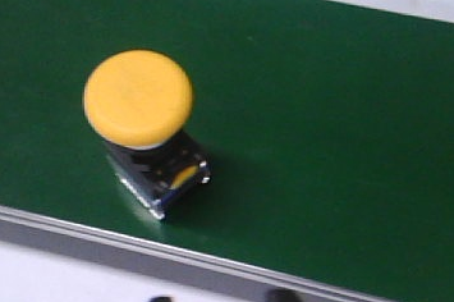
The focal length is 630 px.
**depth from camera for the yellow button
Answer in cm. Round it. Reply in plain English.**
Estimated at 21 centimeters.

**How much is the width of the yellow button? Answer in cm. Round it. Reply in plain English.**
Around 4 centimeters, I'd say.

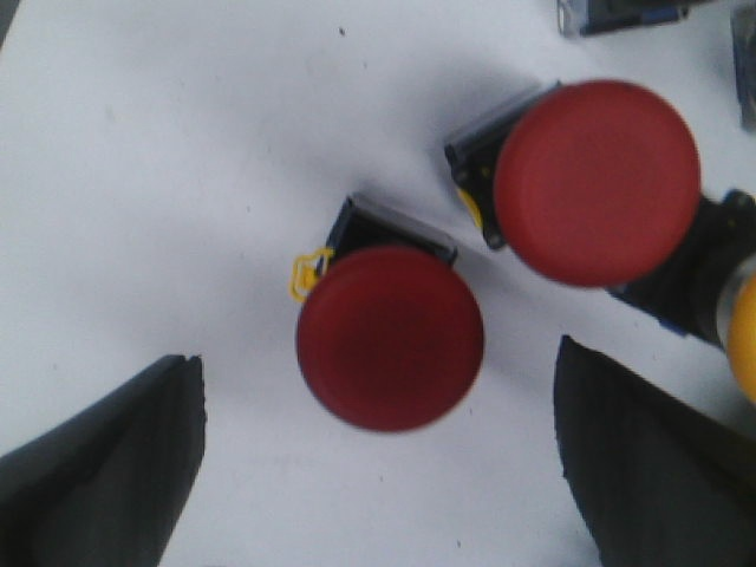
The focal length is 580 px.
**depth from camera for the red button @ (390,331)
Answer in cm. Round it. Reply in plain English.**
Estimated at 11 centimeters.

**How much is the width of the red button @ (390,331)? Answer in cm. Round it. Reply in plain English.**
Around 4 centimeters, I'd say.

